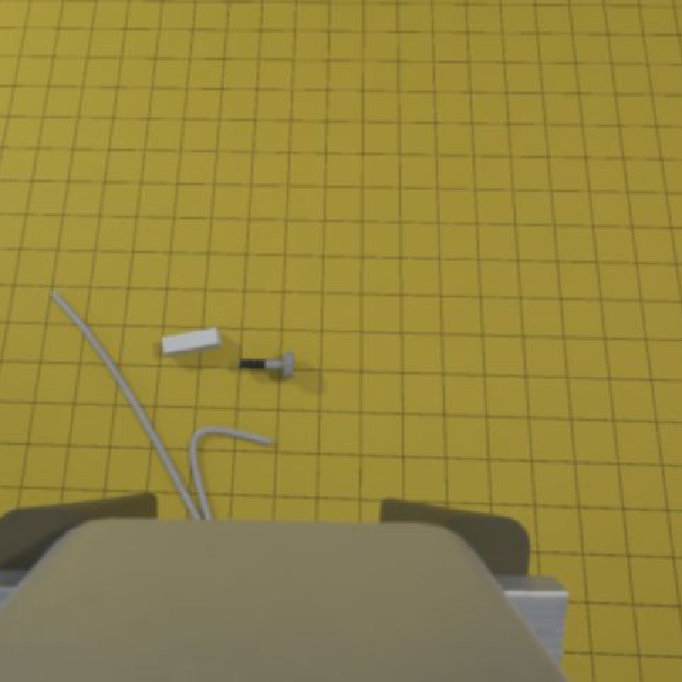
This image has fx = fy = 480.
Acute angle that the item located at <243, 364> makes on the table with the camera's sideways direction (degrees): 0°
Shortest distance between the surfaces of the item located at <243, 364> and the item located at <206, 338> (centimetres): 2.3 centimetres
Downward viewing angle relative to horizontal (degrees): 77°
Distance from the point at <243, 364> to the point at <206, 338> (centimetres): 4.1 centimetres
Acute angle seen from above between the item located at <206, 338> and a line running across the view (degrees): 12°
